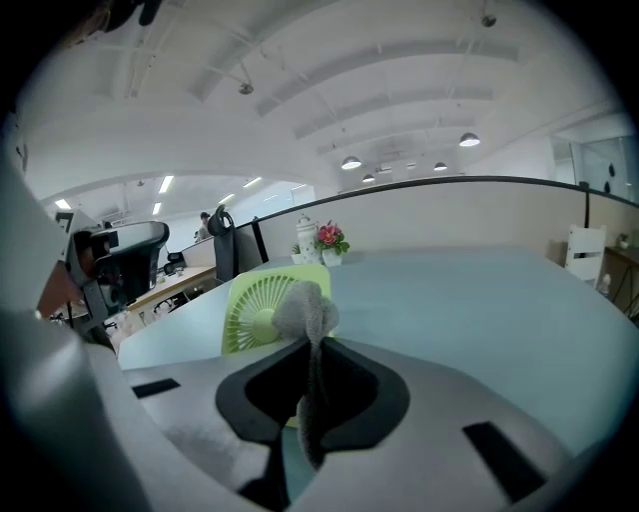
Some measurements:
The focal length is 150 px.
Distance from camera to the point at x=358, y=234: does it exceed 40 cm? yes
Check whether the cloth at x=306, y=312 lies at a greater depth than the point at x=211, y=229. no
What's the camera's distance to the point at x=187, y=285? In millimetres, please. 926 mm, roughly.
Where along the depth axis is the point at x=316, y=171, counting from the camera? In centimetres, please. 471.1 cm.
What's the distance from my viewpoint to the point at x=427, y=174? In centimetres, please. It's about 454.6 cm away.
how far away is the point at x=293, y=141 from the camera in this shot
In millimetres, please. Around 3586 mm.
